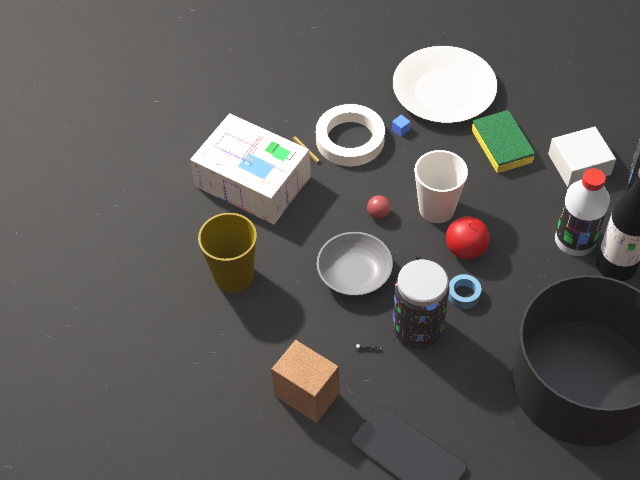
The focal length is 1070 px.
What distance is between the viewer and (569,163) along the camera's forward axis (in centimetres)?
164.1

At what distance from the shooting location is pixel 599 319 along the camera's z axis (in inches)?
59.35

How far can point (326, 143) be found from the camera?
1696 millimetres

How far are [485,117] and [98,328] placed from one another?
27.33 inches

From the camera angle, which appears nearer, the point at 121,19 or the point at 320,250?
the point at 320,250

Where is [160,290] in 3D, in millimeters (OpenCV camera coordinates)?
(-235, 75, 1573)

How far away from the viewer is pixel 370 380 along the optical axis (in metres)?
1.48

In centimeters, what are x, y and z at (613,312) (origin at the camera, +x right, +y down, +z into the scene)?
(40.8, 10.1, 148.2)

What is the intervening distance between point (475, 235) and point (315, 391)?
13.77 inches

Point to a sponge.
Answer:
(503, 141)

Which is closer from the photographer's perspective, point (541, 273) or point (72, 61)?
point (541, 273)

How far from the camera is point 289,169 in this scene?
63.41 inches

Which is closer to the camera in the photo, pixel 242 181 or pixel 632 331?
pixel 632 331

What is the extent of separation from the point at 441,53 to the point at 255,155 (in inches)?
15.90

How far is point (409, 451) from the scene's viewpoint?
1410mm

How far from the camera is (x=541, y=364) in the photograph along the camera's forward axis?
58.43 inches

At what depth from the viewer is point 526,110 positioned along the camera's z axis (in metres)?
1.76

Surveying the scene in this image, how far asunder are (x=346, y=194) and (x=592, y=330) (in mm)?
428
